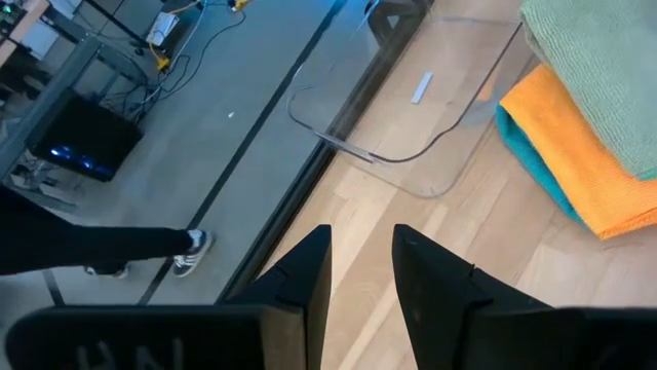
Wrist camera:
which way from the orange towel seen at column 612, row 199 are the jaws in the image, right or left? Format: JSON
=> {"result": "left"}
On screen, relative to the teal towel seen at column 514, row 138, is the orange towel seen at column 612, row 199 up or down? Format: JSON
=> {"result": "down"}
right or left: which way should the teal towel seen at column 514, row 138 be moved, in this photo, to come into line with the gripper? Format: JSON
=> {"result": "left"}
